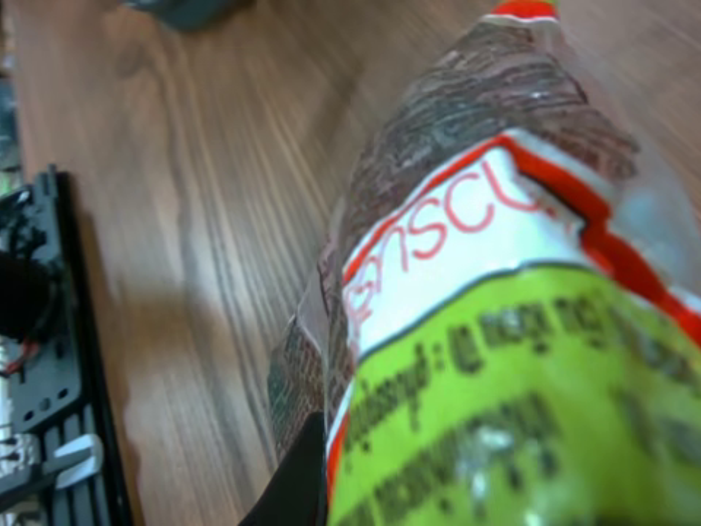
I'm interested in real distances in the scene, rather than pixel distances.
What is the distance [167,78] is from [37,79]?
220 millimetres

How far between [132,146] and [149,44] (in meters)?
0.125

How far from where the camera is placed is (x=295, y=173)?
0.358 meters

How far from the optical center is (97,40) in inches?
20.90

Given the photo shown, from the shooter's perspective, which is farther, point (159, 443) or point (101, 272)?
point (101, 272)

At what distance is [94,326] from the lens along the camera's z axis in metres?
0.385

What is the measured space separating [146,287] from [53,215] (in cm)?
12.0

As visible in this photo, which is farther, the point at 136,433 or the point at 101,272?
the point at 101,272

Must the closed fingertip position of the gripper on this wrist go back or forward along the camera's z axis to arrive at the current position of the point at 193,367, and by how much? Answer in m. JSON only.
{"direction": "forward", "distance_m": 0.242}

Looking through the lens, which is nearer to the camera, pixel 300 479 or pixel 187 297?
pixel 300 479

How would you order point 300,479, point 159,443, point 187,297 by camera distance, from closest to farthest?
point 300,479, point 159,443, point 187,297

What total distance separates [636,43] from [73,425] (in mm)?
458

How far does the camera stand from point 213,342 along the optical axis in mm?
336

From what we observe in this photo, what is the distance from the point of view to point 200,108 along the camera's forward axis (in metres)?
0.423

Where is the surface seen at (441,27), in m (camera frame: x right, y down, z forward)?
(0.068, -0.175, 0.351)

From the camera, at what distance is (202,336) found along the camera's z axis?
342 millimetres

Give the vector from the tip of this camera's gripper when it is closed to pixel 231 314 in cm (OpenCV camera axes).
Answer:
(-8.4, 0.2, 24.3)

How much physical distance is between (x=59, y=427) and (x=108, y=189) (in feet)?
0.693

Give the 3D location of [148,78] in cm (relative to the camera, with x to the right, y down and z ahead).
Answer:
(-20.3, -18.5, 47.0)

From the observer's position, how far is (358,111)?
35.4 centimetres

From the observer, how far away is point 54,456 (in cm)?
33.3

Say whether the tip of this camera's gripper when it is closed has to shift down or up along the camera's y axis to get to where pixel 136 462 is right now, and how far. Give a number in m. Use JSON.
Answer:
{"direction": "down", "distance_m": 0.105}

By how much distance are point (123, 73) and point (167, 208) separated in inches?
7.64

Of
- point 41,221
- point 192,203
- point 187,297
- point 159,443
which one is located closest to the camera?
point 159,443

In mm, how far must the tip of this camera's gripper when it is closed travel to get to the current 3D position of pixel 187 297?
292

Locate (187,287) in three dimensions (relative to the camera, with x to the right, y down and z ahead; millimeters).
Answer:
(-125, 19, 362)

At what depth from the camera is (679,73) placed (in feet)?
0.903
